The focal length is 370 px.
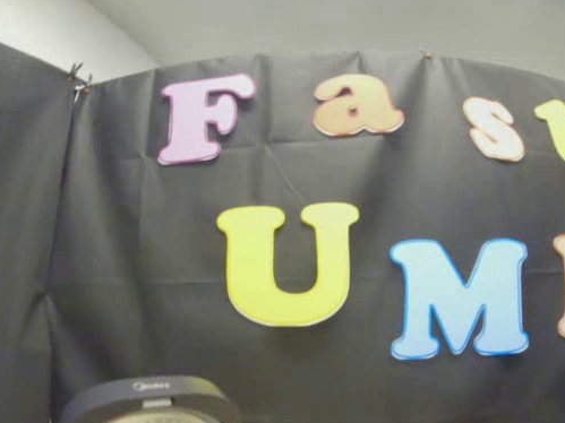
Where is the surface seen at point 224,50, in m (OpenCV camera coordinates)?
(-0.395, -1.548, 2.711)

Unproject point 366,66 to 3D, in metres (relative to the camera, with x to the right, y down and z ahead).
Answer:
(0.270, -0.524, 1.026)

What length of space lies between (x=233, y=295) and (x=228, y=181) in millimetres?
348

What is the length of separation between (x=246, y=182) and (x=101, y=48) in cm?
204.0

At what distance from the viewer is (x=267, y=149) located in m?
0.98

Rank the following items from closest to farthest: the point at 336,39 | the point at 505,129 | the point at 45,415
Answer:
the point at 45,415 < the point at 505,129 < the point at 336,39

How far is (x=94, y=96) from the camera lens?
114.2 centimetres

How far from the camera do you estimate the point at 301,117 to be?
999 mm

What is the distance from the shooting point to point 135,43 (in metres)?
2.53

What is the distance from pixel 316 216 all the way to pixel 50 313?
82.1cm

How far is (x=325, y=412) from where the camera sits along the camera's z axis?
0.76 m

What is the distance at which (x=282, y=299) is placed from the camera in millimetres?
852

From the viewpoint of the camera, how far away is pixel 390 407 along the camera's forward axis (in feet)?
2.45

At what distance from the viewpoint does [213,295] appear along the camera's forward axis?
0.89 meters

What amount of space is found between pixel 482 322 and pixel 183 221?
2.787 ft

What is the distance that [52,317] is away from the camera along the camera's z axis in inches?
33.84

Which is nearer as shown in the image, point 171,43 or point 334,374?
point 334,374

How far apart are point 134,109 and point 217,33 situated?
1.91 metres

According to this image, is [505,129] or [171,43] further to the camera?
[171,43]

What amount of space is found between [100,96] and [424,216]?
1.13 meters

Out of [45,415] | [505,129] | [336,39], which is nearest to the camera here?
[45,415]

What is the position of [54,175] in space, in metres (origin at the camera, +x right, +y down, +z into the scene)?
(-0.729, -0.176, 1.025)

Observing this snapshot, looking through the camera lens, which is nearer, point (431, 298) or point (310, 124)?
point (431, 298)
